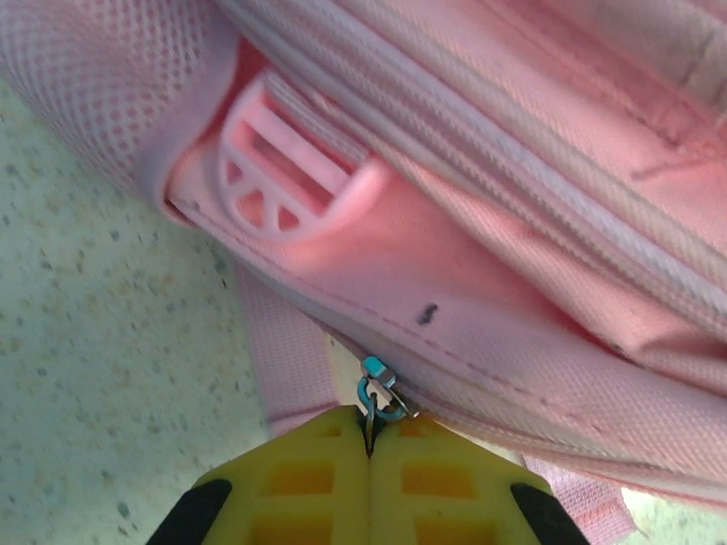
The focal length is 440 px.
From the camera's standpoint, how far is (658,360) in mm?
70

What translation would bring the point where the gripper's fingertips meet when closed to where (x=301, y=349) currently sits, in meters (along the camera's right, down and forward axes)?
(-0.022, -0.008, 0.057)

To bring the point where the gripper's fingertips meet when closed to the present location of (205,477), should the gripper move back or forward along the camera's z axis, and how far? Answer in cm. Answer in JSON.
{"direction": "back", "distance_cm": 3.0}

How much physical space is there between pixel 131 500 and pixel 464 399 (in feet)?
0.411

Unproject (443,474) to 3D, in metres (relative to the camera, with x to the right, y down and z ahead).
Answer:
(0.013, 0.032, 0.069)

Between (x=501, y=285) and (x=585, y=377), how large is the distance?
0.79 inches

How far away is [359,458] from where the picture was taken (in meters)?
0.069

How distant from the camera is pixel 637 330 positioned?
0.070 meters

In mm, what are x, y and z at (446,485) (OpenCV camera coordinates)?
(13, 32, 67)

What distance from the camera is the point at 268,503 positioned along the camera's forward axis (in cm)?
5.9

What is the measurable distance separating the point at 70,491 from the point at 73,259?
0.252 feet

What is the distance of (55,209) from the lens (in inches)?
6.13

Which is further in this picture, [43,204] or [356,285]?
[43,204]

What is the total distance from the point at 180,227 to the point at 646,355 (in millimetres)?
142

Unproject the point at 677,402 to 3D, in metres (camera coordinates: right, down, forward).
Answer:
(0.048, 0.020, 0.067)

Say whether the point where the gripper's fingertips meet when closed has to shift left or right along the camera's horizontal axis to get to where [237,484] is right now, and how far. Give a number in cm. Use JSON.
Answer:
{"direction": "left", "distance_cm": 1.9}

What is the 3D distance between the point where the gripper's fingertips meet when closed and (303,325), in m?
0.064

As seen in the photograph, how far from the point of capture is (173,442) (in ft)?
0.477

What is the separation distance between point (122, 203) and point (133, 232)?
0.037 feet

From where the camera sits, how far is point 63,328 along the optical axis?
0.492 feet

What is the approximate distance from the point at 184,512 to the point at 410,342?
1.69 inches

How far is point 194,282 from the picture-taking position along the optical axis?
0.501 feet

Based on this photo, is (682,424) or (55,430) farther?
(55,430)

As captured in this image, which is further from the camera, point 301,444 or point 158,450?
point 158,450

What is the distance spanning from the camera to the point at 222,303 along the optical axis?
0.498 feet
